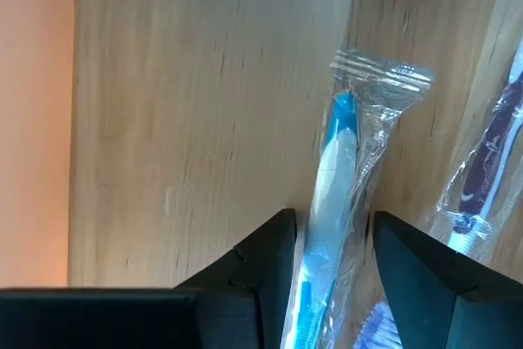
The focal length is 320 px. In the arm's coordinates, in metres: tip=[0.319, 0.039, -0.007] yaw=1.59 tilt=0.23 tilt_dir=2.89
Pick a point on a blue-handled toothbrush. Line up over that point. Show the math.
Blue-handled toothbrush: at (327, 182)
Where the gripper would land: (335, 230)
Offset right in the picture ≈ -0.005 m
Offset up in the picture ≈ 0.018 m
Picture right, in the arm's axes = (cos(yaw), sin(yaw)) = (cos(1.59), sin(1.59)) = (-0.019, 1.000)
Picture up, in the arm's axes = (-sin(yaw), cos(yaw)) = (-1.000, -0.019)
Move = offset right × picture right + offset up × picture up = -0.005 × (-0.019, 1.000) + 0.018 × (-1.000, -0.019) = (-0.018, -0.005) m
Target = tip + move = (0.319, 0.039) + (-0.018, -0.005) = (0.301, 0.034) m
Distance to move = √((-0.018)² + (-0.005)²) = 0.019 m
Already lined up (within 0.02 m)? 0.019 < 0.02, so yes
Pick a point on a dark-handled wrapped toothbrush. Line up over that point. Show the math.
Dark-handled wrapped toothbrush: at (500, 143)
Where the gripper would land: (335, 230)
Offset right in the picture ≈ 0.046 m
Offset up in the picture ≈ 0.030 m
Picture right, in the arm's axes = (cos(yaw), sin(yaw)) = (cos(1.59), sin(1.59)) = (-0.019, 1.000)
Picture up, in the arm's axes = (-sin(yaw), cos(yaw)) = (-1.000, -0.019)
Move = offset right × picture right + offset up × picture up = 0.046 × (-0.019, 1.000) + 0.030 × (-1.000, -0.019) = (-0.031, 0.045) m
Target = tip + move = (0.319, 0.039) + (-0.031, 0.045) = (0.288, 0.084) m
Distance to move = √((-0.031)² + 0.045²) = 0.055 m
Already lined up (within 0.02 m)? 0.055 ≥ 0.02, so no
